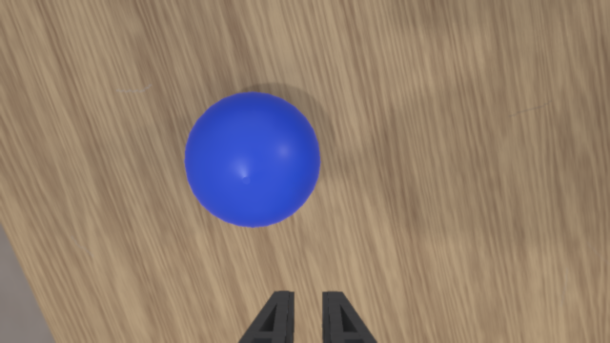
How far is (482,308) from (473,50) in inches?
5.24

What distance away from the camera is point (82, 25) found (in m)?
0.235

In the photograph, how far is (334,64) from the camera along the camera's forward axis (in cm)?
24.0

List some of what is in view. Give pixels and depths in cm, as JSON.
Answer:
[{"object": "ball", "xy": [252, 159], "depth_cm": 19.5}]

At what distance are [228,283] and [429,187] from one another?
113 millimetres

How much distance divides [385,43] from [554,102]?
0.275ft

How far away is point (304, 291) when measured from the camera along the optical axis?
0.274 meters

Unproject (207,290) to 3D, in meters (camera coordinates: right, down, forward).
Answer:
(-0.050, 0.061, 0.273)

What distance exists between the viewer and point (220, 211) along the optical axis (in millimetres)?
208

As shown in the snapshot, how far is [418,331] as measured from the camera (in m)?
0.281

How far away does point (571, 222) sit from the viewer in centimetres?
26.3

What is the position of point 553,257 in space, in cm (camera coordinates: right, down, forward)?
(12.6, 4.4, 26.9)

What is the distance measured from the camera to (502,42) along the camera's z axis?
238mm

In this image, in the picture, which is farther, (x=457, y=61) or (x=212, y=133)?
(x=457, y=61)

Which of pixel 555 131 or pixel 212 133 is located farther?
pixel 555 131

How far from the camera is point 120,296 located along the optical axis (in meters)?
0.274

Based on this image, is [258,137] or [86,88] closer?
[258,137]

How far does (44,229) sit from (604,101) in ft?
0.906
